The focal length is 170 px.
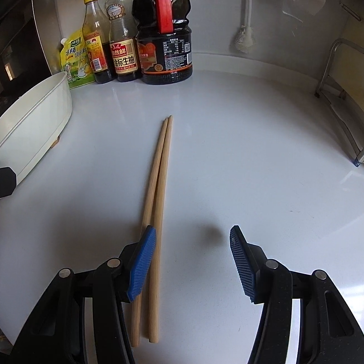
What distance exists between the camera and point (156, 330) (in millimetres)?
87

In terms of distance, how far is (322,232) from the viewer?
11.6 cm

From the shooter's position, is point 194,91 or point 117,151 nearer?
point 117,151

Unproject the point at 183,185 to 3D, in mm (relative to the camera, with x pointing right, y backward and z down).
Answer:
(2, -156, 3)

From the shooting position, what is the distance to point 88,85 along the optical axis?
0.351 metres

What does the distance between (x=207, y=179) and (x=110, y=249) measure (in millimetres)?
106

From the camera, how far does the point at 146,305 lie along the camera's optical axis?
0.326 feet

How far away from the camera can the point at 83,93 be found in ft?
1.064

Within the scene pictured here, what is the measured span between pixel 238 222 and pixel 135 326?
11.6 centimetres

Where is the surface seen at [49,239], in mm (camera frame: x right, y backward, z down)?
(-139, -132, 56)

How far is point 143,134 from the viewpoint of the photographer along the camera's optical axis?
202 mm

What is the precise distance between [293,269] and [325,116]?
29.1 centimetres

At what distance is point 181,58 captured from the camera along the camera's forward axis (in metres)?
0.243

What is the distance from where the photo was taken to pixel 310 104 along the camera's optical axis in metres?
0.243

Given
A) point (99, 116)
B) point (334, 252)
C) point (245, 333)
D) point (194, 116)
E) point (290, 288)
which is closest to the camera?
point (290, 288)

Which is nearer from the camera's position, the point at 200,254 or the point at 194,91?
the point at 200,254

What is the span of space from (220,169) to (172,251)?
0.088 metres

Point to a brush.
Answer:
(245, 37)
